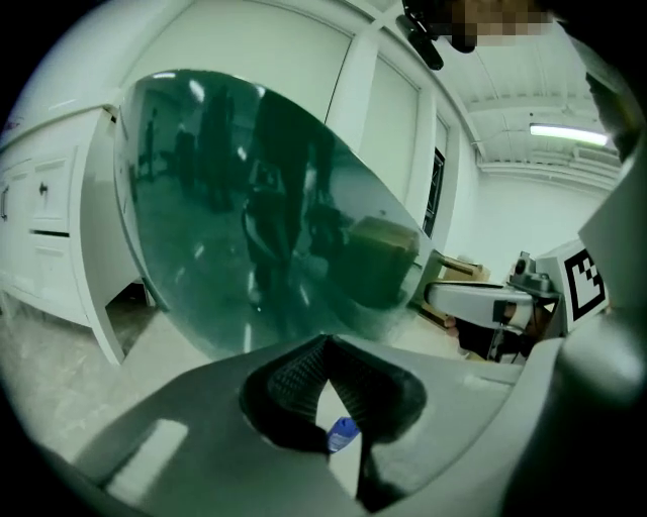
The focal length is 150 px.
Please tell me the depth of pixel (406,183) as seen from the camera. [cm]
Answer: 130.4 centimetres.
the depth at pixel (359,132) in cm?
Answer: 82.6 centimetres.
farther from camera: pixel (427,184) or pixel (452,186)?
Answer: Pixel (452,186).
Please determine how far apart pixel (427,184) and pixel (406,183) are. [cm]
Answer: 19.5 centimetres.
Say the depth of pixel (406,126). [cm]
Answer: 112.5 centimetres.
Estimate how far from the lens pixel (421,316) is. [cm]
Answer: 108.0 centimetres.
